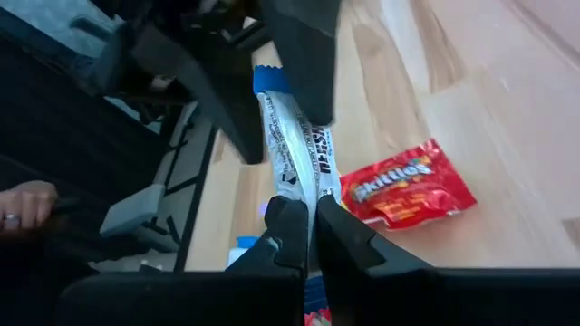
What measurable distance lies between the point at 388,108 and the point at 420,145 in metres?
0.057

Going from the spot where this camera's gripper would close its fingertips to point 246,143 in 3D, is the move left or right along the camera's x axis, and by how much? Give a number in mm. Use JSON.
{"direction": "left", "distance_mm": 28}

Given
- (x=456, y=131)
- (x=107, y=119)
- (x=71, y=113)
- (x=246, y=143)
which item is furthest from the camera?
(x=107, y=119)

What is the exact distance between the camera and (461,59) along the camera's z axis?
251 millimetres

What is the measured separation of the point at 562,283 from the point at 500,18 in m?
0.293

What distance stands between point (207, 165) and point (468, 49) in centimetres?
32.9

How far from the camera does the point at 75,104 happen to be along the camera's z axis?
5.993 feet

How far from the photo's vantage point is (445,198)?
0.186m

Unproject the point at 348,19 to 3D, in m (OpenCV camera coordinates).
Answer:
(0.081, -0.196, 0.403)

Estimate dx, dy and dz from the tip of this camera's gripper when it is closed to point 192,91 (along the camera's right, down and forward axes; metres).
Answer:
(-0.054, -0.051, 0.025)

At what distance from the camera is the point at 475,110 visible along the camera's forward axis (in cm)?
21.9

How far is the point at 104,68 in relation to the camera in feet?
0.538

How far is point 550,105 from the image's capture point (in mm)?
189

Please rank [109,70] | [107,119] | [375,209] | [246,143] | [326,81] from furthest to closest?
1. [107,119]
2. [375,209]
3. [109,70]
4. [246,143]
5. [326,81]

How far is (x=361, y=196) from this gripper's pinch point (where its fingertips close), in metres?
0.117

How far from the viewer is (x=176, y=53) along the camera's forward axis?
0.135m

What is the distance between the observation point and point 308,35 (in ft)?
0.333

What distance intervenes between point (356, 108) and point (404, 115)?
54 mm

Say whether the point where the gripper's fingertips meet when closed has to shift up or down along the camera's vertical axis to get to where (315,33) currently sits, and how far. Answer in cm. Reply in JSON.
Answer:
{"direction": "up", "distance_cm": 6.4}

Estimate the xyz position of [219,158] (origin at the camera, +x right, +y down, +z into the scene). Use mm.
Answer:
(-95, -6, 406)

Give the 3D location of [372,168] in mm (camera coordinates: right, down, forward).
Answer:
(66, 5, 233)

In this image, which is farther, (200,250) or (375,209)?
(200,250)

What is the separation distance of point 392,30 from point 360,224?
0.314m

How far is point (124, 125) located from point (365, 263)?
7.763ft

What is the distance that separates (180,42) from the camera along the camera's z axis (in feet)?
0.440

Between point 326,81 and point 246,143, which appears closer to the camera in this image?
point 326,81

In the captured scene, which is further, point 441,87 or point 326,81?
point 441,87
